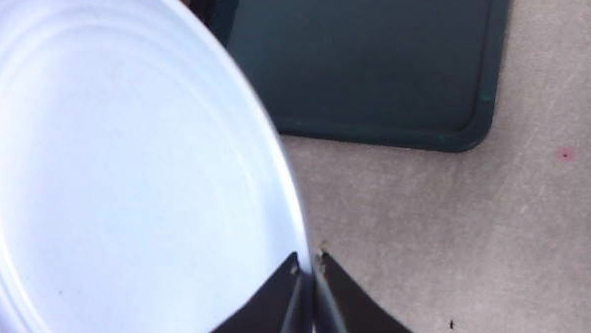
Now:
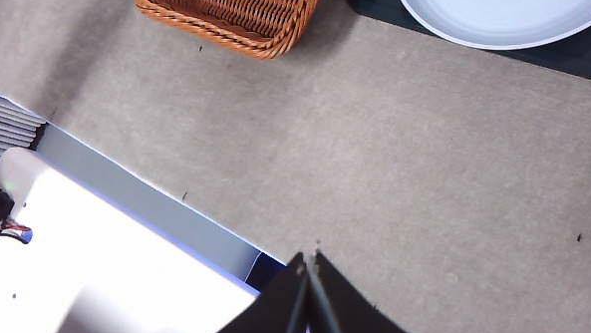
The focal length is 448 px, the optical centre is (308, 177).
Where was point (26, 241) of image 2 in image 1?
out of view
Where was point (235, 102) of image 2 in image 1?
hidden
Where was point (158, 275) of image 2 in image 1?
out of view
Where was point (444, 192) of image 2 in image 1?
hidden
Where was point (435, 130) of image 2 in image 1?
hidden
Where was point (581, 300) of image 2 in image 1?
out of view
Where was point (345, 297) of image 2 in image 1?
on the gripper
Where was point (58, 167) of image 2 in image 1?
out of view
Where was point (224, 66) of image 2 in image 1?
hidden
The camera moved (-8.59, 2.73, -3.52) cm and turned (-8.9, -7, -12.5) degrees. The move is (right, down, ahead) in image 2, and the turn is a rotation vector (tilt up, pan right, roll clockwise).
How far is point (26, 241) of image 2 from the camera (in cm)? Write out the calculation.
Match in image 1: out of view, so can't triangulate
Depth: about 51.8 cm
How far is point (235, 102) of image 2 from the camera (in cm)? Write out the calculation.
Match in image 1: hidden, so can't triangulate
Depth: about 45.6 cm
